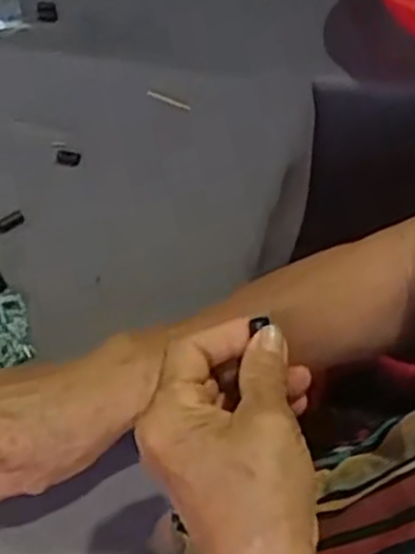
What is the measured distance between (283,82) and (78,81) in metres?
0.19

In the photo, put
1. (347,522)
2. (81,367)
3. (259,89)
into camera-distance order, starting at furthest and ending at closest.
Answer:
(259,89), (81,367), (347,522)

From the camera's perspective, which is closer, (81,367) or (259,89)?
(81,367)

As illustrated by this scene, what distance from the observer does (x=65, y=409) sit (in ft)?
1.30

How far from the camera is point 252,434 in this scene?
28.5 centimetres

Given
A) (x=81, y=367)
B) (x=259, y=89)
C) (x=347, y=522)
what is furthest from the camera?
(x=259, y=89)

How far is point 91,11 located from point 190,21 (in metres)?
0.12

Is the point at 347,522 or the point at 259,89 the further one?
the point at 259,89

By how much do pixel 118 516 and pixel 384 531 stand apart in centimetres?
16.0

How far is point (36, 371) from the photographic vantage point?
0.42m

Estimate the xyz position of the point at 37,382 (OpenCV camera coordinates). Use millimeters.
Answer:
(-90, 56, 408)

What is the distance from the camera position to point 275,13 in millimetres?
753

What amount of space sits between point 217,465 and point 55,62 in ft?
1.76

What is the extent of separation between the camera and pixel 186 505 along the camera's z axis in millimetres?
290

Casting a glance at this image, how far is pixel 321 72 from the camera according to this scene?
2.293 feet

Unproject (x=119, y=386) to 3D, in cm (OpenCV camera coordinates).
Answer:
(-4.6, 5.8, 40.2)

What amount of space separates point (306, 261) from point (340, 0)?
0.41 metres

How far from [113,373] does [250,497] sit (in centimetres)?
15.1

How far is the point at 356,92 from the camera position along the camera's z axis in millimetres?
669

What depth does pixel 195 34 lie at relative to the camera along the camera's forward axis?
0.75 m

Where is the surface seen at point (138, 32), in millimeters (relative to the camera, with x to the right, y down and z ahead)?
(-69, -246, 754)

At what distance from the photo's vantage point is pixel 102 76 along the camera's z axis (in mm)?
680
